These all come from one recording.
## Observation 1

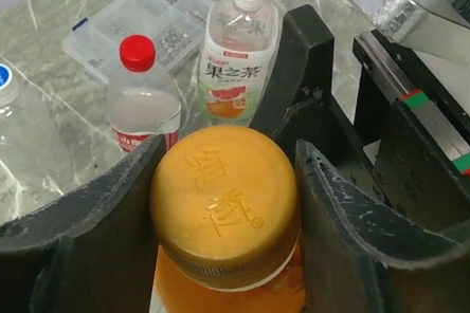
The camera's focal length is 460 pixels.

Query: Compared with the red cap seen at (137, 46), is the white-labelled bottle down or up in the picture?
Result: down
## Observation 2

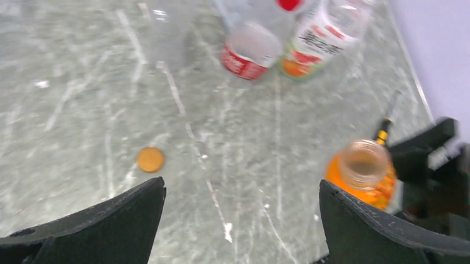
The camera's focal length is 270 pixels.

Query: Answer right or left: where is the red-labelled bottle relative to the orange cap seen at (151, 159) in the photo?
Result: right
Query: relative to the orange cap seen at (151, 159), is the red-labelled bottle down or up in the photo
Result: up
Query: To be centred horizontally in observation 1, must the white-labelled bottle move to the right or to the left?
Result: right
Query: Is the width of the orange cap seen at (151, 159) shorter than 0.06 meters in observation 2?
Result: yes
